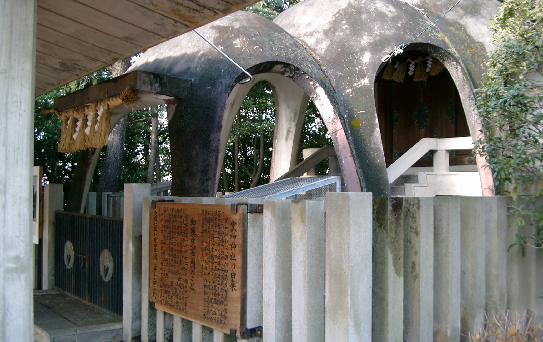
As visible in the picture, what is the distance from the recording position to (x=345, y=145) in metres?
7.12

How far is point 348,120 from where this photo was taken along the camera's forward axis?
7.32 m

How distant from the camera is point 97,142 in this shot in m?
6.12

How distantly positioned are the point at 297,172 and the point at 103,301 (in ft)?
19.3

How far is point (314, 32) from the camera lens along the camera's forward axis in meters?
8.65

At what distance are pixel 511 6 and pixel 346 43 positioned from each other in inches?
116

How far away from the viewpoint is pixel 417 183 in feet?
29.6

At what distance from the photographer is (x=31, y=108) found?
3.05 m

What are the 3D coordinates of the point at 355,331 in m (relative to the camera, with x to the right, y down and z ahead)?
(0.55, 1.04, 3.10)

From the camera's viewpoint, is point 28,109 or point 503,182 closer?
point 28,109

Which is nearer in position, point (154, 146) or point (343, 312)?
point (343, 312)

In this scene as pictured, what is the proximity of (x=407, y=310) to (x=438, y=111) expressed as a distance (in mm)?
9446

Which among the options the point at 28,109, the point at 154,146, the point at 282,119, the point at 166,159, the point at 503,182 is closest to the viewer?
the point at 28,109

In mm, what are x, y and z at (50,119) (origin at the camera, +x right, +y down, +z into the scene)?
(-7450, -1726, 16094)

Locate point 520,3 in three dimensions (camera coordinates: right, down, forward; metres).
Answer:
(2.90, -1.96, 5.55)

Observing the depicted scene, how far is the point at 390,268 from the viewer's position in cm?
341

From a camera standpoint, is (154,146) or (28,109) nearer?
(28,109)

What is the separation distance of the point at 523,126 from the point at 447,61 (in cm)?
357

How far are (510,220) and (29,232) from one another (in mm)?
4033

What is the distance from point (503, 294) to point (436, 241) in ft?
3.19

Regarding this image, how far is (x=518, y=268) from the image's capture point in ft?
14.7

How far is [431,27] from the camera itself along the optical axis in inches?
329

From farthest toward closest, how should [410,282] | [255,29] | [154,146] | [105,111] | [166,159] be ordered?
[166,159] > [154,146] > [255,29] > [105,111] > [410,282]
